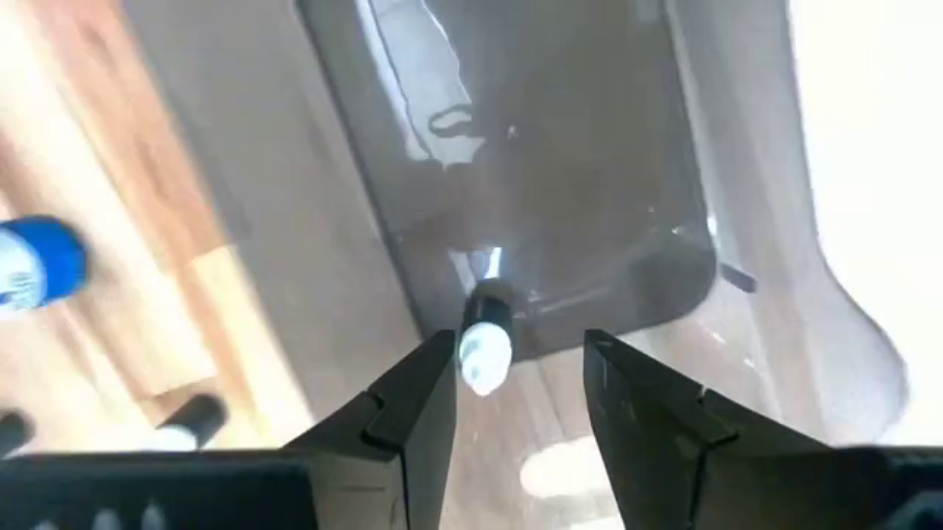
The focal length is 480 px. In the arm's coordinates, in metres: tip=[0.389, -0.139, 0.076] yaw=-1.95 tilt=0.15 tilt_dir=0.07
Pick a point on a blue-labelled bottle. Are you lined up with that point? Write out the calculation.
Blue-labelled bottle: at (44, 262)
Where the gripper would land: (519, 266)
Offset right in the image ≈ -0.177 m
Offset up in the image ≈ 0.005 m
Image right, in the arm's axes = (cos(yaw), sin(yaw)) = (cos(-1.95), sin(-1.95)) = (-0.370, -0.929)
Image up, in the arm's axes = (-sin(yaw), cos(yaw)) = (0.929, -0.370)
Move = offset right * image right + offset up * image up = -0.177 * (-0.370, -0.929) + 0.005 * (0.929, -0.370) = (0.070, 0.163) m
Target = tip + move = (0.389, -0.139) + (0.070, 0.163) = (0.459, 0.024) m
Distance to move = sqrt(0.070^2 + 0.163^2) = 0.177 m
Lined up (within 0.02 m)? 0.177 >= 0.02, so no
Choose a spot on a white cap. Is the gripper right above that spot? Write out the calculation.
White cap: at (486, 339)
Where the gripper would land: (519, 266)
Offset right in the image ≈ -0.011 m
Offset up in the image ≈ -0.013 m
Image right, in the arm's axes = (cos(yaw), sin(yaw)) = (cos(-1.95), sin(-1.95)) = (-0.370, -0.929)
Image up, in the arm's axes = (-sin(yaw), cos(yaw)) = (0.929, -0.370)
Move = offset right * image right + offset up * image up = -0.011 * (-0.370, -0.929) + (-0.013) * (0.929, -0.370) = (-0.008, 0.015) m
Target = tip + move = (0.389, -0.139) + (-0.008, 0.015) = (0.381, -0.124) m
Distance to move = sqrt((-0.008)^2 + 0.015^2) = 0.017 m
Lined up (within 0.02 m)? 0.017 < 0.02, so yes
